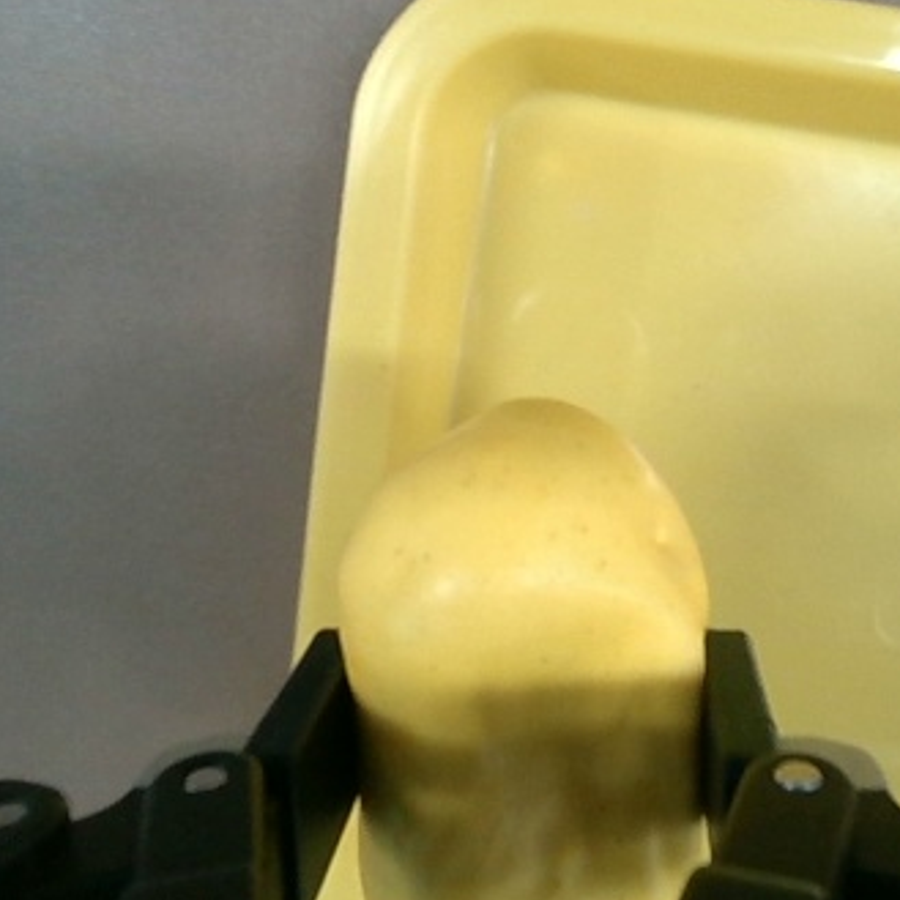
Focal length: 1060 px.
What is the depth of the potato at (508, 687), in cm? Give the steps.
Actual size: about 4.3 cm
Edges: (351, 687), (701, 687)
Size in pixels = 701 - 351 = 350 px
Distance from the camera = focal length * actual size / size in pixels = 1060 * 4.3 / 350 = 13.0 cm
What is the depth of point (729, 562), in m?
0.25
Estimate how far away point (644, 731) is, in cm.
12.6
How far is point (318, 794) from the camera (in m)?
0.13
